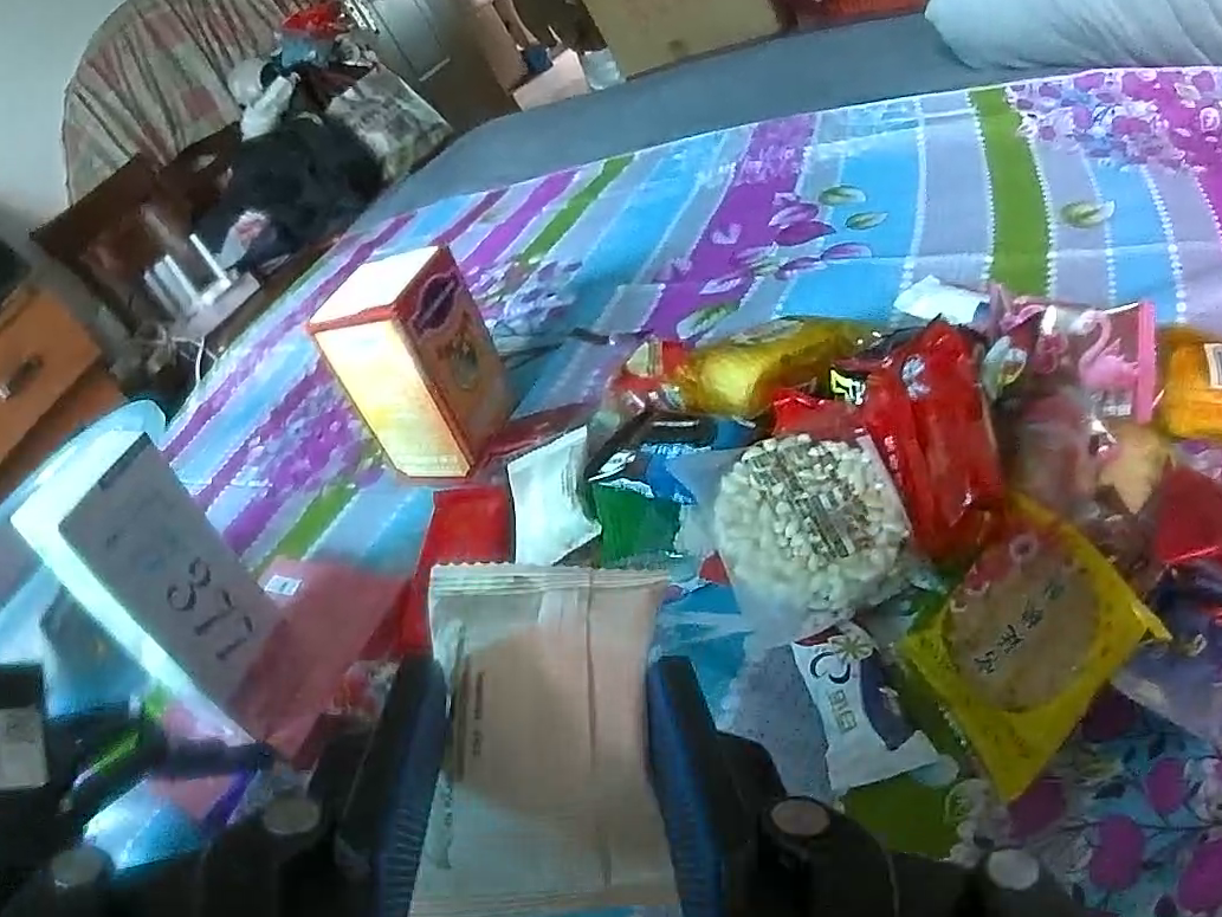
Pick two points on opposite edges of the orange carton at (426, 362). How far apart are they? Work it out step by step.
Real span ≈ 9.9 cm
Opposite edges: (351, 402), (487, 330)
Apparent span = √((487 − 351)² + (402 − 330)²) = 154 px
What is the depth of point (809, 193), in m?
0.555
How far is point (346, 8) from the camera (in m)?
1.953
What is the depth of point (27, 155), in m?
1.448
